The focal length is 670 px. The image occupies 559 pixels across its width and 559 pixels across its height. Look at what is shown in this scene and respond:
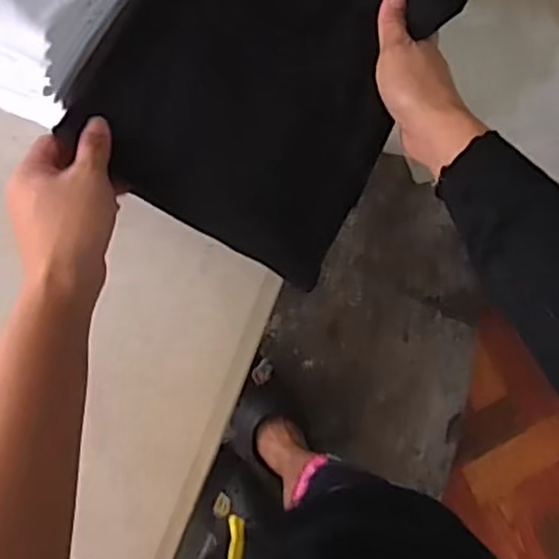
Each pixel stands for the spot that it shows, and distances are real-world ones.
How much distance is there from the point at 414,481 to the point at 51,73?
1.173 m

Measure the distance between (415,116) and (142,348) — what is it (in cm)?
30.6

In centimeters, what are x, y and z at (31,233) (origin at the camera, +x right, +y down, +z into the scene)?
(-15.7, -3.1, 42.3)

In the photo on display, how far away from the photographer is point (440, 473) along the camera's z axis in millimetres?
1409

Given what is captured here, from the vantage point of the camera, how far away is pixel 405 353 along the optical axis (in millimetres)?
1418

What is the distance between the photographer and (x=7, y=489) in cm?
35.7

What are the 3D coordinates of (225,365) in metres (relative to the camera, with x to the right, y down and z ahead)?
(-0.048, 0.068, 0.613)

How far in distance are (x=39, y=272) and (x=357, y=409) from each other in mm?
1086

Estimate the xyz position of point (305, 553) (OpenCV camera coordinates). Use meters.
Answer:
(0.015, 0.166, 0.478)

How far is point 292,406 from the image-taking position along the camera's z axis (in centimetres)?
140.4

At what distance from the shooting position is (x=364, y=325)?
1418 mm

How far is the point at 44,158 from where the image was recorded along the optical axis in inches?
18.09

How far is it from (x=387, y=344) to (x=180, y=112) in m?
1.001

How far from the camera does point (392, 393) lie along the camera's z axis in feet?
4.668

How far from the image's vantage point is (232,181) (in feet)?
1.653

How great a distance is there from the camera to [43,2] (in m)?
0.395
